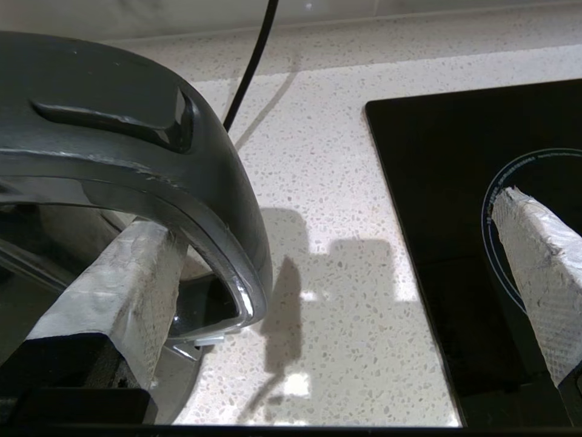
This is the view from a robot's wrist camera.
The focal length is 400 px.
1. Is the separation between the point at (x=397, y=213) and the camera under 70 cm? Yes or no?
yes
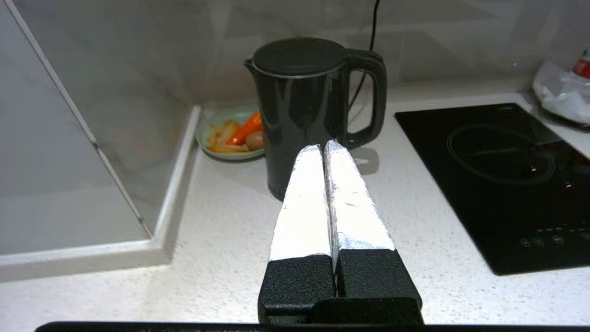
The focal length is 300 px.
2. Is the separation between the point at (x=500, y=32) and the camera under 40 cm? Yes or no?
no
